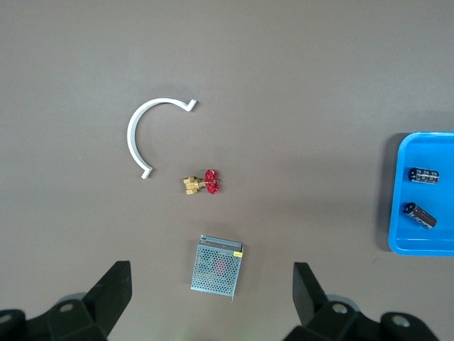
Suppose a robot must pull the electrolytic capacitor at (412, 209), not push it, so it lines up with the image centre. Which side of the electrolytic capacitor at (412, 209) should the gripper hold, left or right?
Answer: left
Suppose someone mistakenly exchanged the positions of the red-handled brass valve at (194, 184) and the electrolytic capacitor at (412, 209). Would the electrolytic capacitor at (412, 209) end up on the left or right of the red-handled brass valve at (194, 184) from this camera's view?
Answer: left
